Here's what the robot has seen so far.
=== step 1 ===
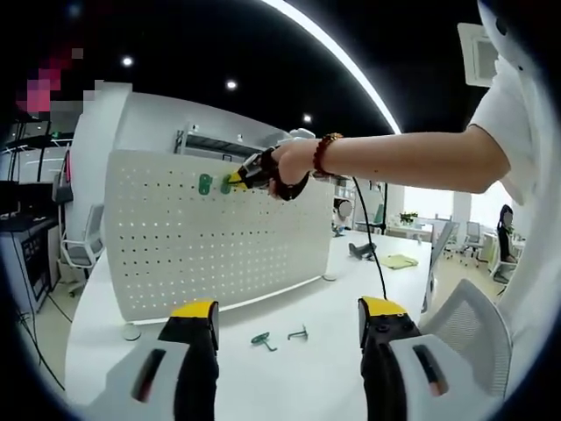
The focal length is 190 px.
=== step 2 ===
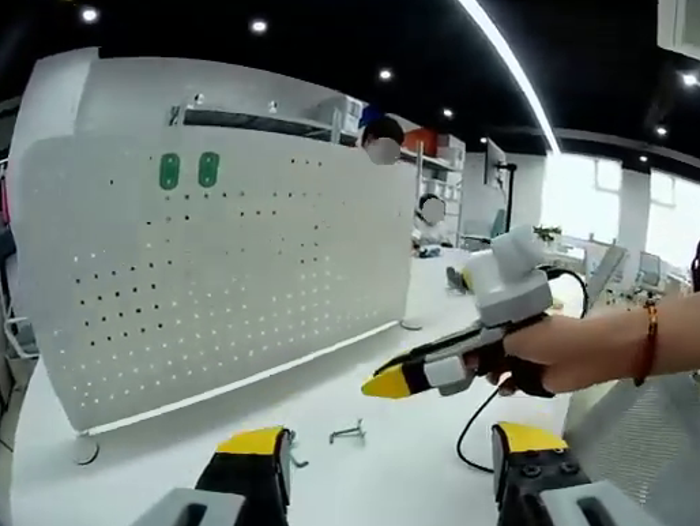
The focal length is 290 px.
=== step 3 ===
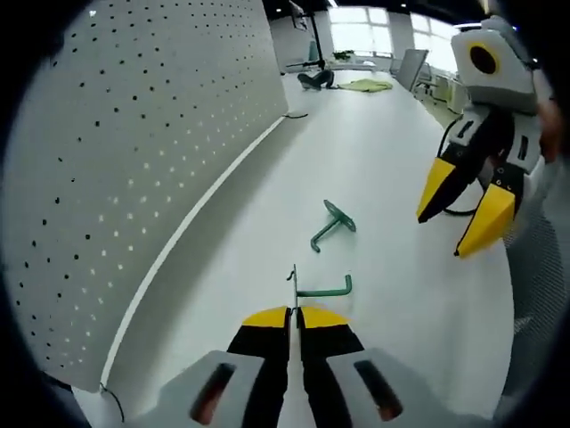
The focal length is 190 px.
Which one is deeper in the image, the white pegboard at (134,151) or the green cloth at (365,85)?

green cloth

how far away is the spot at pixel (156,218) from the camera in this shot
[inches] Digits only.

7.3

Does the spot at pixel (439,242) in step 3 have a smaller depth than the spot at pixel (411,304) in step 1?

yes

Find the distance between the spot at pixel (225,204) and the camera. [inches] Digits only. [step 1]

16.0

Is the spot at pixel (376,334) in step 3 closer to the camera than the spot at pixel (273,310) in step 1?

yes

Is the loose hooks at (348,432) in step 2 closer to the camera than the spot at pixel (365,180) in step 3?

no

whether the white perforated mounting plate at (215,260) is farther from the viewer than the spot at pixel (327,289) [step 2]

no

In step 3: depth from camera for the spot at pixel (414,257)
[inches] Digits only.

5.7

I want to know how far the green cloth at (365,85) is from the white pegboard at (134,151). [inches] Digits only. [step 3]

34.6

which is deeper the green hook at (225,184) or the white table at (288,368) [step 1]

green hook

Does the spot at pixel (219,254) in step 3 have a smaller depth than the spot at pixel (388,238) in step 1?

yes

